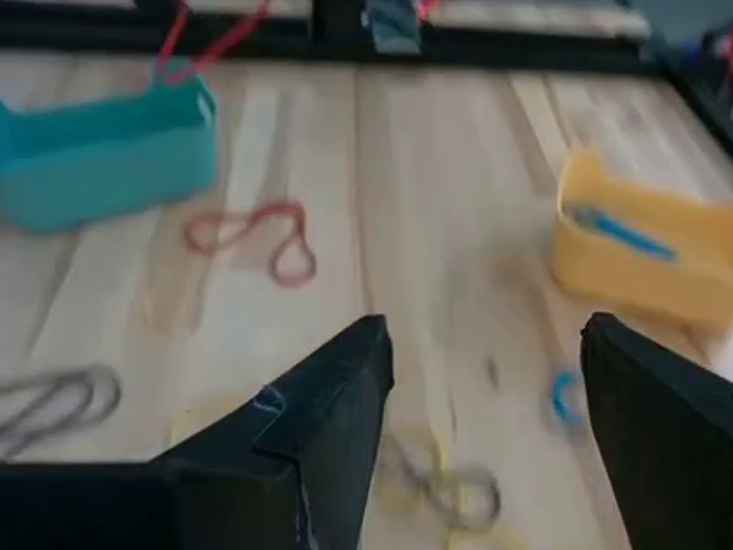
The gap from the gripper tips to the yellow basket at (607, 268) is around 27 centimeters.
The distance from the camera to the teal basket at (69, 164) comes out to 35 centimeters.
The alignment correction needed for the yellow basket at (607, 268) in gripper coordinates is 9 centimeters right and 9 centimeters down.
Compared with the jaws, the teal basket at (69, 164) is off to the left.
